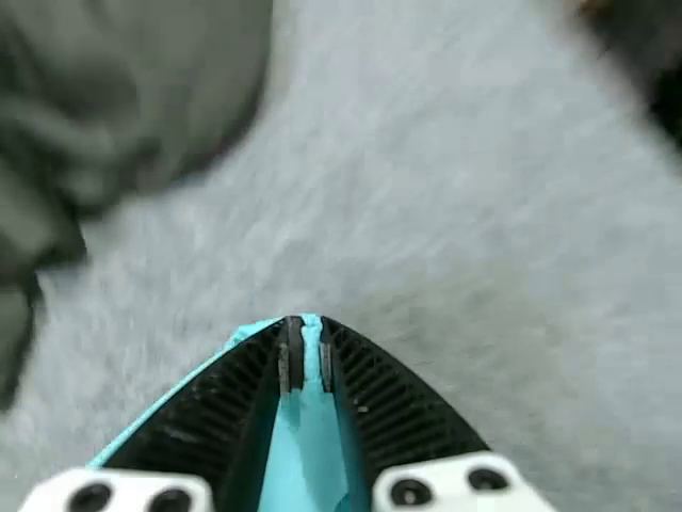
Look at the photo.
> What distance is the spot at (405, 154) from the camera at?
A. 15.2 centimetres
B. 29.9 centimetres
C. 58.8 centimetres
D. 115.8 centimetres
B. 29.9 centimetres
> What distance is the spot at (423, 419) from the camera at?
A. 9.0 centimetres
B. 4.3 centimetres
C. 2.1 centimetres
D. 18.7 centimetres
A. 9.0 centimetres
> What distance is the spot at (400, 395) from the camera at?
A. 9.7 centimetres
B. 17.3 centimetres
A. 9.7 centimetres
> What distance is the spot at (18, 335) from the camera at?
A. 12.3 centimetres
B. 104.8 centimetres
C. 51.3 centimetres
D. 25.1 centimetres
D. 25.1 centimetres
